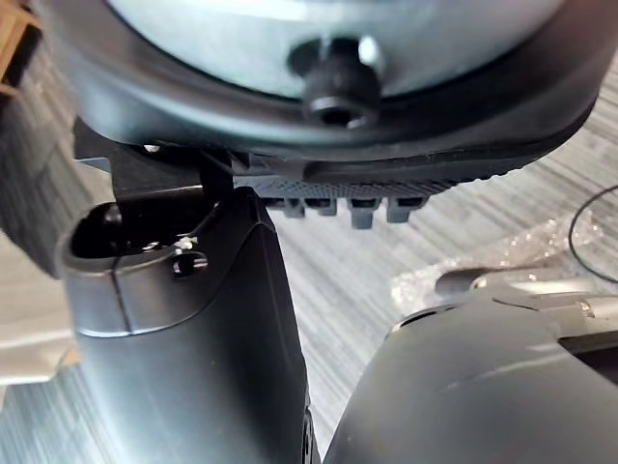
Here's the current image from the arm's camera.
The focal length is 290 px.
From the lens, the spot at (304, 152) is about 5.4 cm away.
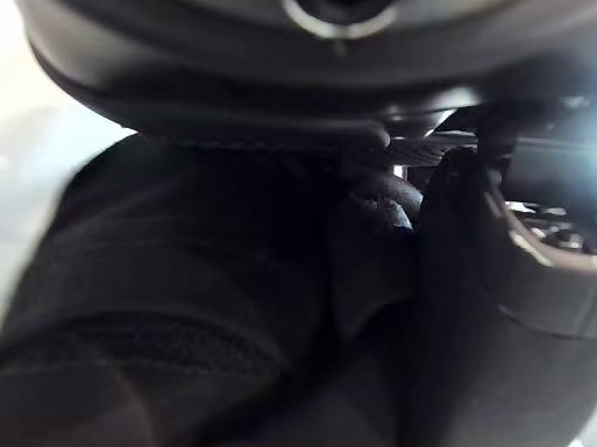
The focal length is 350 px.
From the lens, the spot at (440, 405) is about 6.2 cm away.
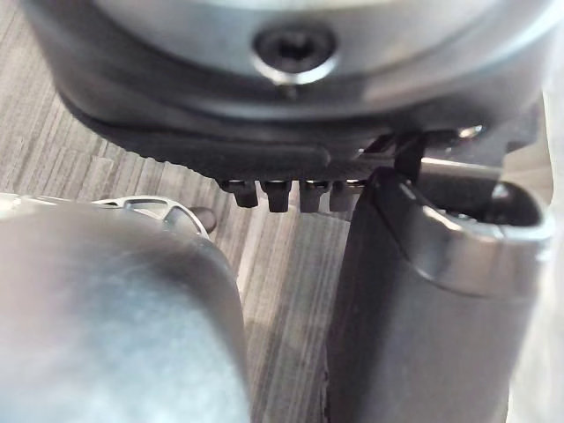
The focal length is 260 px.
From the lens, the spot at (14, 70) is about 50.7 cm away.
